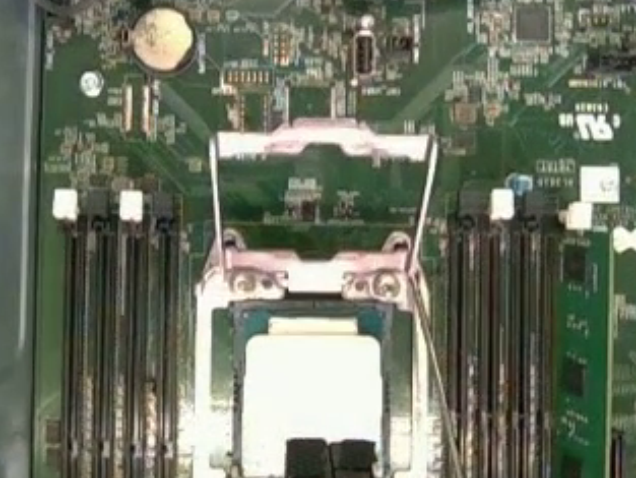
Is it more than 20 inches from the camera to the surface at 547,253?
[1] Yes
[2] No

2

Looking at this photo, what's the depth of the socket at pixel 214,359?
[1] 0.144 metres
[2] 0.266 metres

2

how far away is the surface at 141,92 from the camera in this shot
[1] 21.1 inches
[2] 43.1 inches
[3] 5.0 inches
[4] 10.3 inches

4

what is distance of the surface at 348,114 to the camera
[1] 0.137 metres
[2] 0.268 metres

2

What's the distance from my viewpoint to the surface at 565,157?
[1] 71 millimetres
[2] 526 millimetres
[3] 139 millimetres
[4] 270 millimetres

4

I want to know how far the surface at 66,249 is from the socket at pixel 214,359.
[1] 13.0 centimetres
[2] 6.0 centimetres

2

